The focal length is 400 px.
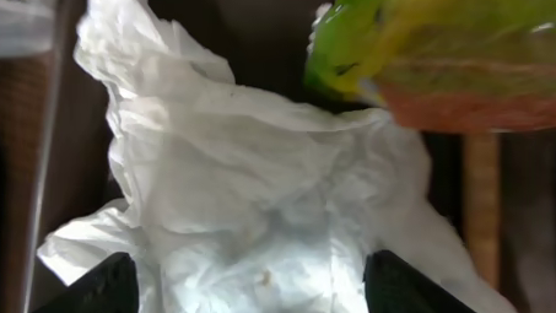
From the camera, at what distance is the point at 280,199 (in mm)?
95

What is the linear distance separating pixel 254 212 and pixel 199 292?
0.023 metres

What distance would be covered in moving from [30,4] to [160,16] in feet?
0.103

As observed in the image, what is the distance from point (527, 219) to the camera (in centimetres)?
10.9

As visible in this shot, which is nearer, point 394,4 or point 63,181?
point 394,4

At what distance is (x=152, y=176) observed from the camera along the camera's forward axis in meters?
0.094

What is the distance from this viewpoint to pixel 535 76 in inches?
2.86

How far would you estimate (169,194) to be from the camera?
9.4 cm

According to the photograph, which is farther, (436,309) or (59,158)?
(59,158)

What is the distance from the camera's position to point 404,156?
0.324 feet

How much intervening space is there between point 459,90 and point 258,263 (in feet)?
0.189

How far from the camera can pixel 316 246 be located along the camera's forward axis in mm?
98

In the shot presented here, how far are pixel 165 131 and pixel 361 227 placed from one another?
0.052m

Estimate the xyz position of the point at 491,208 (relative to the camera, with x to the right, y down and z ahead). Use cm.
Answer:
(5.3, 1.3, 10.5)

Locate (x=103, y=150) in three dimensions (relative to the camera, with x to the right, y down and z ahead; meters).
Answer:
(-0.049, -0.002, 0.108)

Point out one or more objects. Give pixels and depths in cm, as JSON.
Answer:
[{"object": "yellow-green wrapper", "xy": [478, 21], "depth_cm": 6.9}, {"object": "crumpled white napkin", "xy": [244, 193], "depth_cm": 9.4}]

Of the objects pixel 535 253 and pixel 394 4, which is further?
pixel 535 253

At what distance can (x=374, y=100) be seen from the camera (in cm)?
8.9
